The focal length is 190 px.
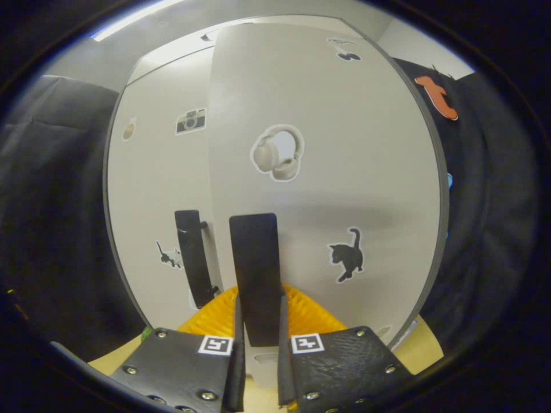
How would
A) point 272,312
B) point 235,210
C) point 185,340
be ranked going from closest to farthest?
point 185,340 < point 272,312 < point 235,210

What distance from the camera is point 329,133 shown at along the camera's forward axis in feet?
0.491

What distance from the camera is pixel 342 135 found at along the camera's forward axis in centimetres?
14.8

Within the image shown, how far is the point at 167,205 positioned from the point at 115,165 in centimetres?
14.8

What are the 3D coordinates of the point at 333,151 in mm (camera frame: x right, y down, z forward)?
(52, -55, 151)

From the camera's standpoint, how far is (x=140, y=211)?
0.683ft

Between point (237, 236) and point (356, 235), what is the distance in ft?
0.346

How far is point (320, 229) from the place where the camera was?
0.157 meters

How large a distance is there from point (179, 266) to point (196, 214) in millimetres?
104

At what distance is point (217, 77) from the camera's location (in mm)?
156

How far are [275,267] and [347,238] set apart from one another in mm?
75

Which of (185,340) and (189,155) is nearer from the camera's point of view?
(185,340)

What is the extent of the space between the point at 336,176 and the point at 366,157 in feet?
0.121

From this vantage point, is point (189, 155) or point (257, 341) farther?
point (189, 155)

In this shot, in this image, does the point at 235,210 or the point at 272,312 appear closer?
the point at 272,312

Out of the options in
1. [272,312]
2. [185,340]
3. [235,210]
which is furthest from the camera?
[235,210]

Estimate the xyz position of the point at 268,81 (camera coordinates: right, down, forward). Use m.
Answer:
(-0.004, -0.148, 0.150)

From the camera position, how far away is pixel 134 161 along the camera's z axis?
0.204 m

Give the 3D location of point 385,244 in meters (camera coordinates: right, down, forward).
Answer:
(0.107, 0.040, 0.152)

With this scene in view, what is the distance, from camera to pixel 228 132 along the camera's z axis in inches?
6.24

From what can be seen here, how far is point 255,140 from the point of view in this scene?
157 mm

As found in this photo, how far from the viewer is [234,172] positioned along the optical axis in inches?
6.32

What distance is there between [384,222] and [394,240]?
0.026 metres
